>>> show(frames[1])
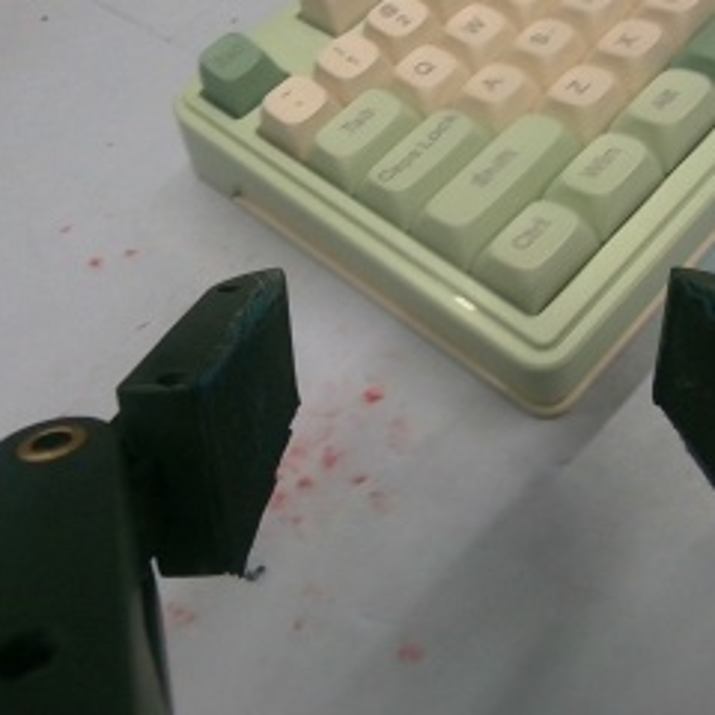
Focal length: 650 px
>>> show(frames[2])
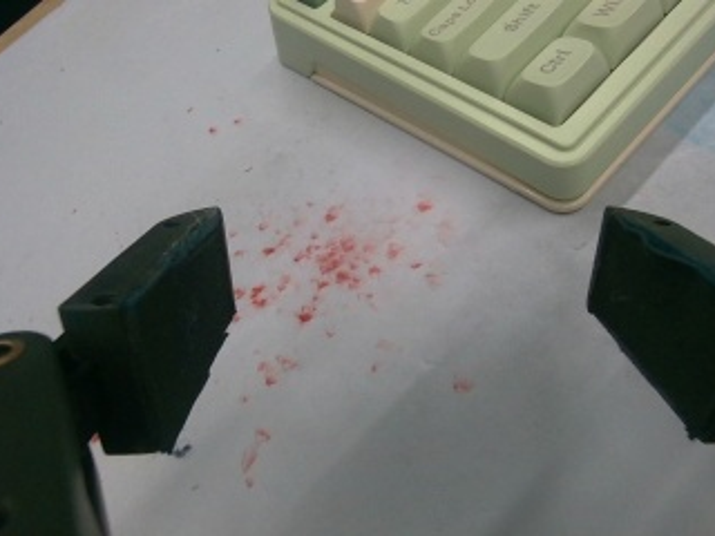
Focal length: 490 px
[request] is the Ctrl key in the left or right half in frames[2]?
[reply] right
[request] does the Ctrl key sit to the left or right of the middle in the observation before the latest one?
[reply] right
